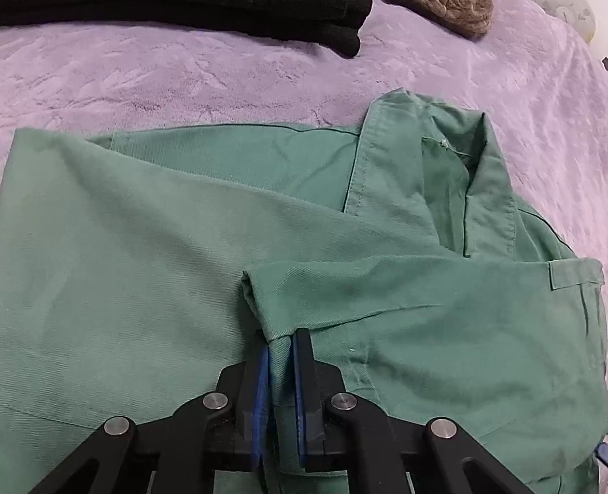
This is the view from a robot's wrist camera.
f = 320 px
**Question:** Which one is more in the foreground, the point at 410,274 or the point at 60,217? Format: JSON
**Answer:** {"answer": "point at 60,217"}

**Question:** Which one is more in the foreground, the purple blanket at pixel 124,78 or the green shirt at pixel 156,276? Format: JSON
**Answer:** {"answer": "green shirt"}

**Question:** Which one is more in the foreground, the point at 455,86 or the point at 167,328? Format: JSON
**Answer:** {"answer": "point at 167,328"}

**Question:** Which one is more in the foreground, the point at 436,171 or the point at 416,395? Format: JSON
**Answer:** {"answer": "point at 416,395"}

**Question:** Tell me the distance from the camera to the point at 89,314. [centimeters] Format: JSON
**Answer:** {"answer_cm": 10.2}

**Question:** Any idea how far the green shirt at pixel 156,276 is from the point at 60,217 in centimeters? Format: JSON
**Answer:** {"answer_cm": 4.9}

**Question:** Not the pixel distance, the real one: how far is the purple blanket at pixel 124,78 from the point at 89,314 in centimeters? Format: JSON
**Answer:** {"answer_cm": 15.2}

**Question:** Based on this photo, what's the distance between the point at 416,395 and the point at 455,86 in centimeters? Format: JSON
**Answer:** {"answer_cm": 34.5}

